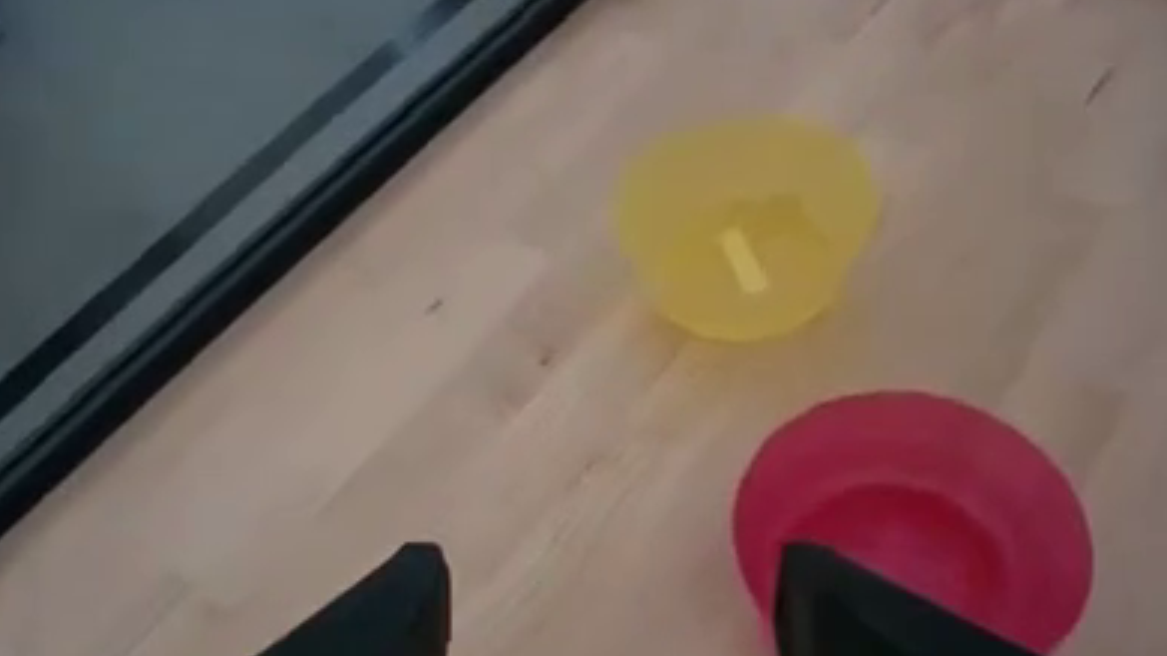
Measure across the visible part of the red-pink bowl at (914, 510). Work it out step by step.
Real size ~ 12.1 cm
Edges: (736, 494), (1089, 536)
Size in the image = sqrt((1089 - 736)**2 + (536 - 494)**2) = 355 px
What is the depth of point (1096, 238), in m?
0.453
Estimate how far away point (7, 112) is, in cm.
222.1
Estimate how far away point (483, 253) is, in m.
0.520
